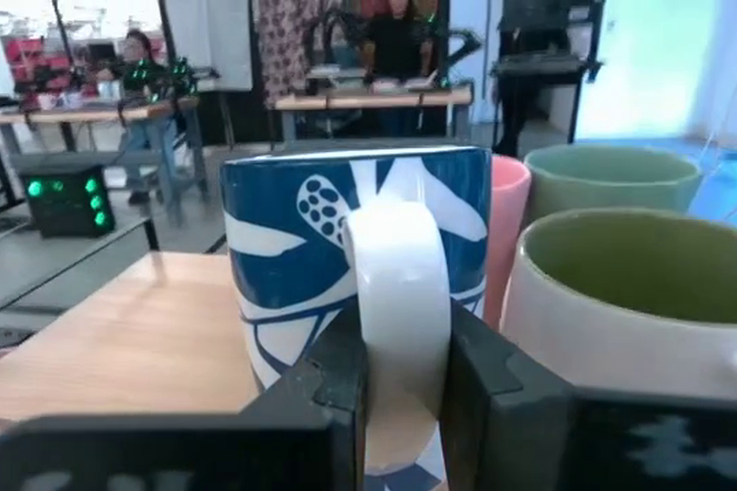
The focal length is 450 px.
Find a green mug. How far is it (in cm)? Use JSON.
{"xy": [623, 165], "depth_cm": 26.3}
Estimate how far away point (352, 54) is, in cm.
313.5
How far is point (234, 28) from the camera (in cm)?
341.7
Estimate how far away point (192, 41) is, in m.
3.489
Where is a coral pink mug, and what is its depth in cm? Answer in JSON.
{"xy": [510, 176], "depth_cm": 24.9}
